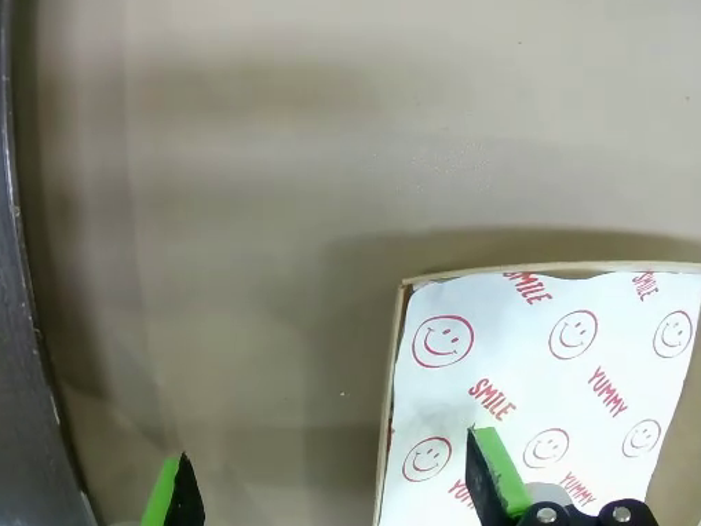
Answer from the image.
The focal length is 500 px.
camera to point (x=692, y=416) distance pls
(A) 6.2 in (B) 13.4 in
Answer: A
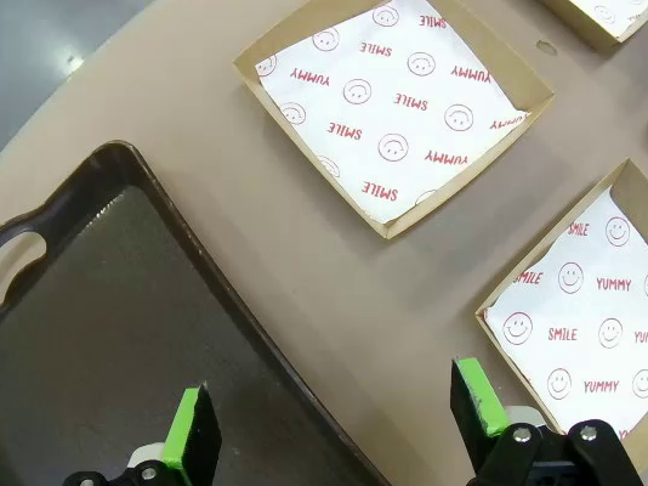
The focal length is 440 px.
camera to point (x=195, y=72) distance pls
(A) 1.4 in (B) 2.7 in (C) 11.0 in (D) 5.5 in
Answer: C
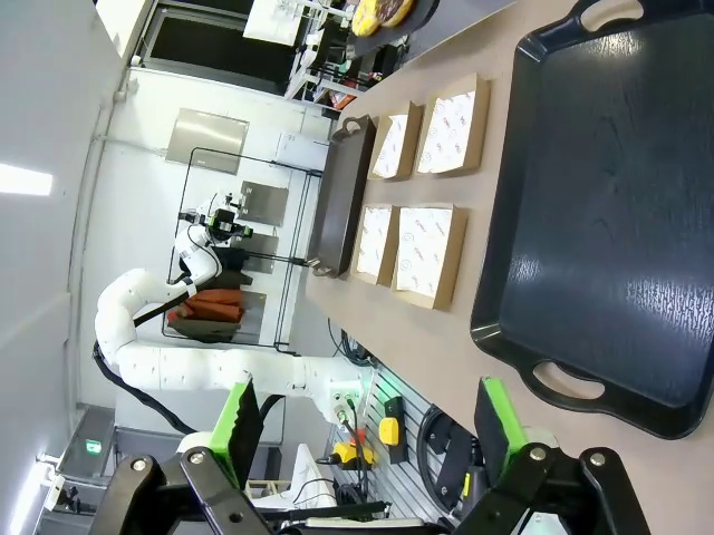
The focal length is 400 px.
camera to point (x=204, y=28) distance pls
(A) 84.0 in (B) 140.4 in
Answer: B
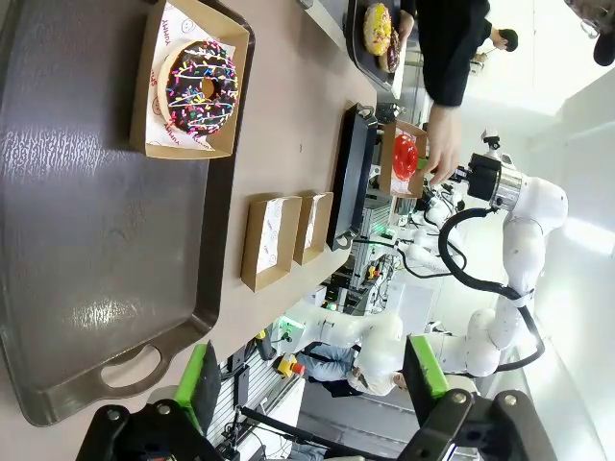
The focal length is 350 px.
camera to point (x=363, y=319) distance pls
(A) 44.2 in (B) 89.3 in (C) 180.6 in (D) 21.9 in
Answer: A
